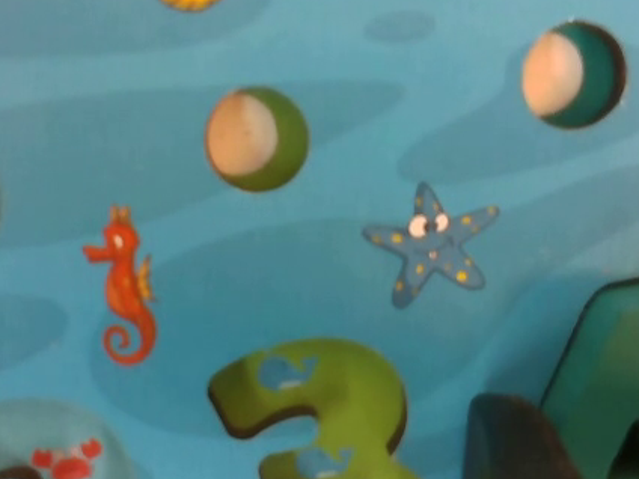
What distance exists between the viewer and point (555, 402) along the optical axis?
0.392ft

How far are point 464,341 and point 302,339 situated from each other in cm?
2.1

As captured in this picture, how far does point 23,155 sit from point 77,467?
4.3cm

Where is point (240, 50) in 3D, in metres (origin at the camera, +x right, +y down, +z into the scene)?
(-0.010, -0.023, 0.112)

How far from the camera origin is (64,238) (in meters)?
0.12

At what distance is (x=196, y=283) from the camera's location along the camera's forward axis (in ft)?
0.39

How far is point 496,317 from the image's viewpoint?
120 millimetres

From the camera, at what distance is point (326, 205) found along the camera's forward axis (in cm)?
11.7

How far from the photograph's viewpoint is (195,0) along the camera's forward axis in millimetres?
111

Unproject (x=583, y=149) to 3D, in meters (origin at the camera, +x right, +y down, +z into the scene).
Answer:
(0.033, -0.011, 0.117)

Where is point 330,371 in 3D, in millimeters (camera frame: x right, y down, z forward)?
(2, 18, 121)

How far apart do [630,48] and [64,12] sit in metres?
0.07

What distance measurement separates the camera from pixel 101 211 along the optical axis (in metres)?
0.12

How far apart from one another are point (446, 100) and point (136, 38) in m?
0.04

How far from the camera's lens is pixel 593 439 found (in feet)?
0.38

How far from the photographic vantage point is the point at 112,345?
11.8 cm
